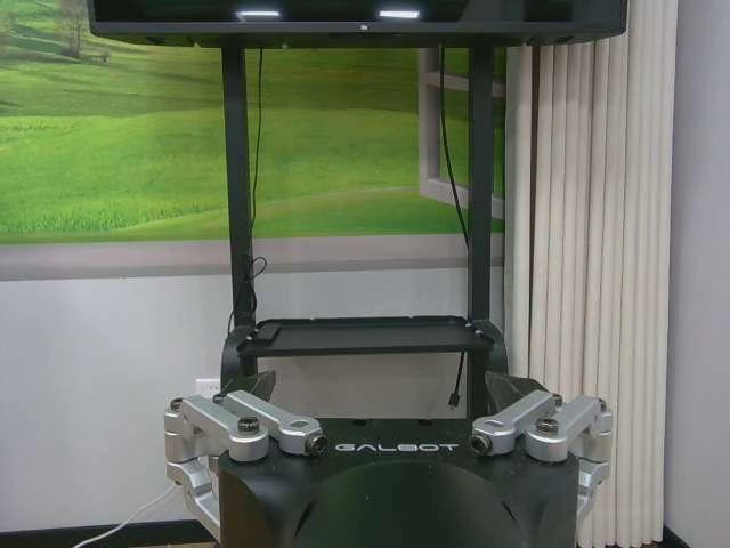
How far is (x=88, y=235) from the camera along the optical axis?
1033 mm

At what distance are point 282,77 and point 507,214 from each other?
23.80 inches

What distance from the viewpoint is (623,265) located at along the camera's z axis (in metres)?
0.977

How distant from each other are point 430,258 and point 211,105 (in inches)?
24.67

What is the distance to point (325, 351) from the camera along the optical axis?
0.806m

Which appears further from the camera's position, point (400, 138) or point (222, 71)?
point (400, 138)

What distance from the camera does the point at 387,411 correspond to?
3.748 ft

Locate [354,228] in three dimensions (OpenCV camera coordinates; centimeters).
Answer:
(-1.3, -11.7, 107.8)

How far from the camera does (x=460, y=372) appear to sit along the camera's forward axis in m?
0.999

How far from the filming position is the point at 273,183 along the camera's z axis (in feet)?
3.453

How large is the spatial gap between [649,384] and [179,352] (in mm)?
1106

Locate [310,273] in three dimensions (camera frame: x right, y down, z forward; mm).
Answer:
(-118, -9, 1085)

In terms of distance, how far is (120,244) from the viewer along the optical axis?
104.1 cm

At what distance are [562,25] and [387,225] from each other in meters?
0.529

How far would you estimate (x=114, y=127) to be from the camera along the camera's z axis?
1010 millimetres

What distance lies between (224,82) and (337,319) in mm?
563

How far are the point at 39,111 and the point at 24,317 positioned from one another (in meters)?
0.477

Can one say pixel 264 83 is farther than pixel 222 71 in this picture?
Yes

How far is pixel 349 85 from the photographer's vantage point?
1037mm

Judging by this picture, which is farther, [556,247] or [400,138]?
[400,138]

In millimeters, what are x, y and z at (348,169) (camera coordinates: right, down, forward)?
(-26, -256, 1060)
